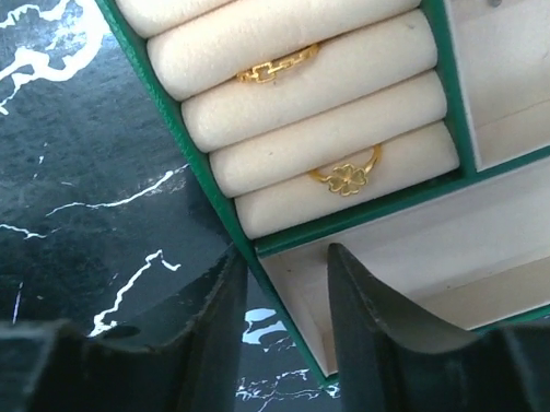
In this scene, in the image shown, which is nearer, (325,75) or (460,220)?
(325,75)

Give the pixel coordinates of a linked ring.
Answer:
(278, 63)

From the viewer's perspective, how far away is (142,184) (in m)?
0.137

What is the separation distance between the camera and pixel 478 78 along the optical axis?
0.386ft

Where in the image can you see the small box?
(442, 59)

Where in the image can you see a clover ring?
(347, 175)

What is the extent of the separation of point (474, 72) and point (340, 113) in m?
0.042

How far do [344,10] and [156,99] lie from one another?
0.048 metres

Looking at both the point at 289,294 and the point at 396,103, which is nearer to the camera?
the point at 396,103

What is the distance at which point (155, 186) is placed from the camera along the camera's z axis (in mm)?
137

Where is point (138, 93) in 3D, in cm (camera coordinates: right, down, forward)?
(-3.9, -3.2, 12.1)

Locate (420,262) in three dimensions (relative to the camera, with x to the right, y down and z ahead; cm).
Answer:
(5.3, 2.1, 15.6)

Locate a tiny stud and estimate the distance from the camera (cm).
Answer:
[494, 1], 10.7 cm

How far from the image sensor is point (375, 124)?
4.32 inches

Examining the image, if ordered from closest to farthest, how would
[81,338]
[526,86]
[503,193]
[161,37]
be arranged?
[81,338]
[161,37]
[526,86]
[503,193]

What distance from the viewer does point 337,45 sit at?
10.0 cm

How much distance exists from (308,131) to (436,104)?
1.31 inches

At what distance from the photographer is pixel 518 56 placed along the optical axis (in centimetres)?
11.5

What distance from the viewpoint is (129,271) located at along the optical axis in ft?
0.510

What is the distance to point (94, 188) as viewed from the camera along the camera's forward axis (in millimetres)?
137

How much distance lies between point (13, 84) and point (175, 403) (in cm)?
10.3
